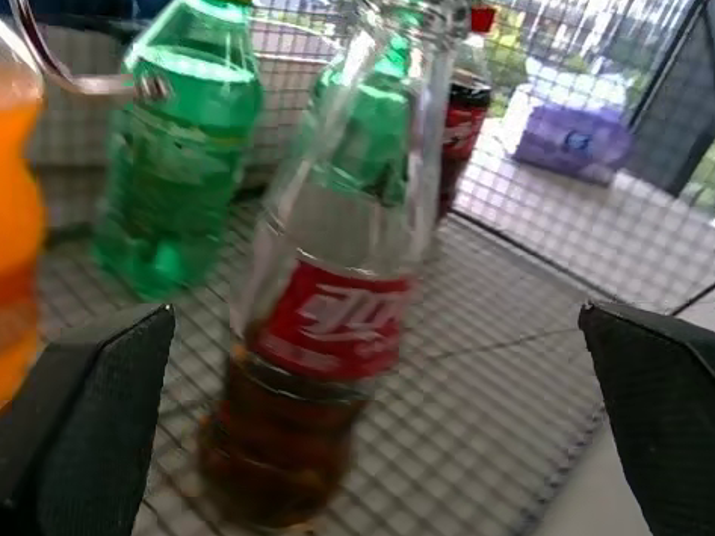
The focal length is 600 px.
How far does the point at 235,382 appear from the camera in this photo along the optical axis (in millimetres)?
185

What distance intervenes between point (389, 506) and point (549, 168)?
1.664 feet

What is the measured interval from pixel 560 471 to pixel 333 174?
0.18 metres

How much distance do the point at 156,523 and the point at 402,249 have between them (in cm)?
12.1

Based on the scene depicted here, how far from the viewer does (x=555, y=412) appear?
296 mm

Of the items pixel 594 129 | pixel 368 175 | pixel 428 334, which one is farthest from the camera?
pixel 594 129

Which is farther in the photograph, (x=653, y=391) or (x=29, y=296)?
(x=29, y=296)

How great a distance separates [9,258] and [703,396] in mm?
182

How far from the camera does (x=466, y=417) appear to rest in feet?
0.90

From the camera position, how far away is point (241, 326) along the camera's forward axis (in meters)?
0.18

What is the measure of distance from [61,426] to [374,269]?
10.6 centimetres

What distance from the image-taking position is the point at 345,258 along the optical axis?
0.16 m

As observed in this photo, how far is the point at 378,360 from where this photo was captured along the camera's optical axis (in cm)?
17.6

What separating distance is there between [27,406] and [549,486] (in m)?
0.23

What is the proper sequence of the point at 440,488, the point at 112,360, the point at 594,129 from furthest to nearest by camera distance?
the point at 594,129 → the point at 440,488 → the point at 112,360

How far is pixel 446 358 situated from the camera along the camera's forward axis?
31.1 centimetres

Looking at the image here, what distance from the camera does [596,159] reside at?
2.131 ft

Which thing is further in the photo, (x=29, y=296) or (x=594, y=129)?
(x=594, y=129)

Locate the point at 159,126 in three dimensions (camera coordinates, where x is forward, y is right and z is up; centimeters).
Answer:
(24.8, -8.3, 6.0)

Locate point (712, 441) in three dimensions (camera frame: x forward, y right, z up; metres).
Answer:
(0.071, 0.041, -0.020)

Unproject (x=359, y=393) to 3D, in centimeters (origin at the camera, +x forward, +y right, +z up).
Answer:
(18.1, 0.0, -3.8)

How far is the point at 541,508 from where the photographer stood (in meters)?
0.24

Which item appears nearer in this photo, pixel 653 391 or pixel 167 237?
pixel 653 391
